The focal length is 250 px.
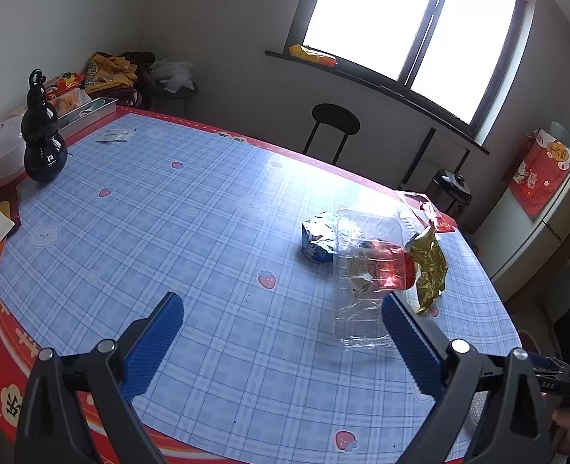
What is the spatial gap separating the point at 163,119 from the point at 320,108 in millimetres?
783

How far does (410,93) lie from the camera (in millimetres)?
1211

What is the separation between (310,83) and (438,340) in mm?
1352

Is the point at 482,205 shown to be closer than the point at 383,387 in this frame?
No

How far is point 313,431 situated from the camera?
0.663 feet

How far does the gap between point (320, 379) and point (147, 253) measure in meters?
0.277

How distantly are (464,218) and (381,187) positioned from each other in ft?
5.093

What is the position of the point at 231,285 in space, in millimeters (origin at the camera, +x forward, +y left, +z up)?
(313, 70, -70)

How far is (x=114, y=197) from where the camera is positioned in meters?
0.355

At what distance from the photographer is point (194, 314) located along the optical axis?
0.269m

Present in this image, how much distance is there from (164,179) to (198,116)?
106.4 centimetres

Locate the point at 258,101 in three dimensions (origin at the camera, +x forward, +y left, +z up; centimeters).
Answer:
(122.2, 14.7, 71.0)

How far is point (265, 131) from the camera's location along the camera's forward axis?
4.408 feet

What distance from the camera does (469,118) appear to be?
128.6 cm

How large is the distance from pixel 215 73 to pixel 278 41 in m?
0.383

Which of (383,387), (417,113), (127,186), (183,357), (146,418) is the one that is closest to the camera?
(146,418)

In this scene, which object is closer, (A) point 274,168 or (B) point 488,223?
(A) point 274,168

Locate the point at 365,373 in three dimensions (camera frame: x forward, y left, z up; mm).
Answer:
(267, -103, -180)

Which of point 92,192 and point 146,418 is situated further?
point 92,192

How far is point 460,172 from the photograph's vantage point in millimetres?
1396

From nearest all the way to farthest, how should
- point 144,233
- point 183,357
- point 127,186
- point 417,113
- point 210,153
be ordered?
point 183,357, point 144,233, point 127,186, point 210,153, point 417,113

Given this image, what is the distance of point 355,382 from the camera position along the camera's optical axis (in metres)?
0.256

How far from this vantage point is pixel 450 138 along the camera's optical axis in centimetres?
125.1
